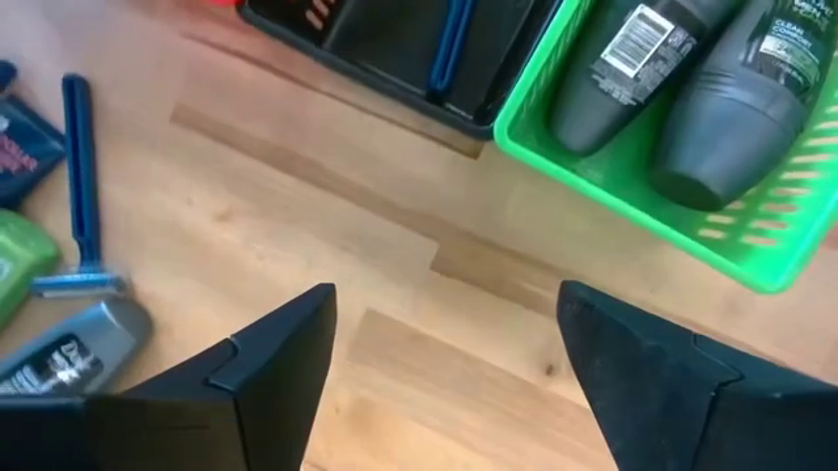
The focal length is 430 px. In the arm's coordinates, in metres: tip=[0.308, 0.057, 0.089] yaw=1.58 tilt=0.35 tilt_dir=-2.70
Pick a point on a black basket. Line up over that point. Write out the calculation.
Black basket: pixel (371, 37)
Spot straight below the gripper: (470, 264)
Gap right in the image ≈ -0.049 m
Gap up in the image ≈ 0.109 m
Image right, in the arm's axes = (cos(yaw), sin(yaw)) = (cos(1.58), sin(1.58)) = (-0.009, 1.000)
Image up, in the arm's axes = (-sin(yaw), cos(yaw)) = (-1.000, -0.009)
Move = gap right × image right + gap up × image up = -0.049 × (-0.009, 1.000) + 0.109 × (-1.000, -0.009) = (-0.109, -0.050) m
Goal = tip + move = (0.308, 0.057) + (-0.109, -0.050) = (0.199, 0.007) m
Distance to move = √((-0.109)² + (-0.050)²) = 0.120 m
Lined up before moving (within 0.02 m)? 0.120 ≥ 0.02, so no
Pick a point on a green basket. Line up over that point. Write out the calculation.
Green basket: pixel (754, 240)
Spot straight below the gripper: (470, 264)
Gap right in the image ≈ 0.107 m
Gap up in the image ≈ 0.015 m
Image right, in the arm's axes = (cos(yaw), sin(yaw)) = (cos(1.58), sin(1.58)) = (-0.009, 1.000)
Image up, in the arm's axes = (-sin(yaw), cos(yaw)) = (-1.000, -0.009)
Move = gap right × image right + gap up × image up = 0.107 × (-0.009, 1.000) + 0.015 × (-1.000, -0.009) = (-0.016, 0.107) m
Goal = tip + move = (0.308, 0.057) + (-0.016, 0.107) = (0.292, 0.164) m
Distance to move = √((-0.016)² + 0.107²) = 0.108 m
Lined up before moving (within 0.02 m)? 0.108 ≥ 0.02, so no
